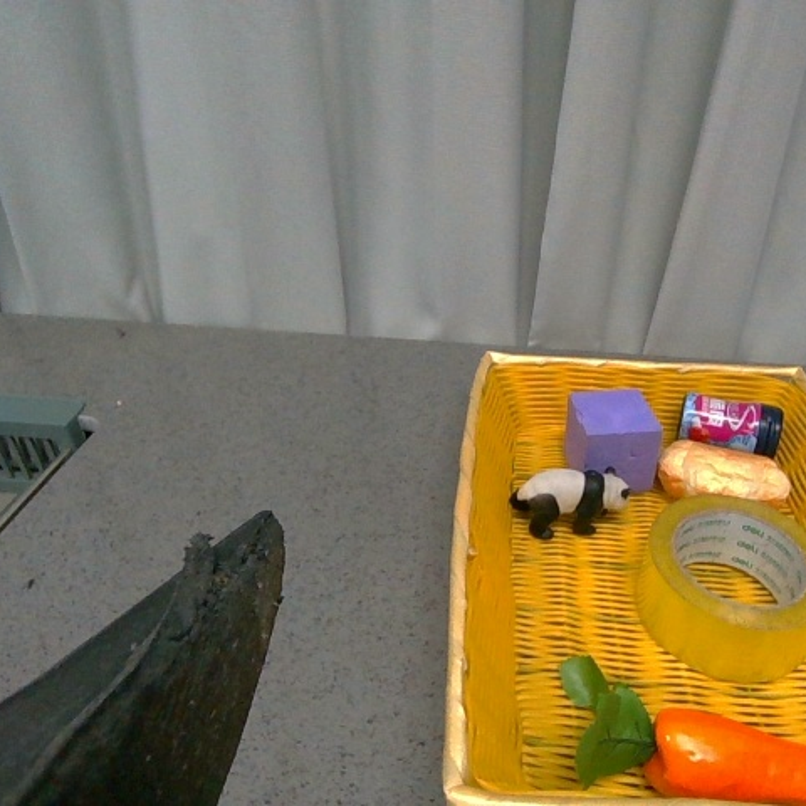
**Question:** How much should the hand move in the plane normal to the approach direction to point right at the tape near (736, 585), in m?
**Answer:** Right 0.16 m, then down 0.27 m.

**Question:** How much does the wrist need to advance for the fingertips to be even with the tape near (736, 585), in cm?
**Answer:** 26 cm.

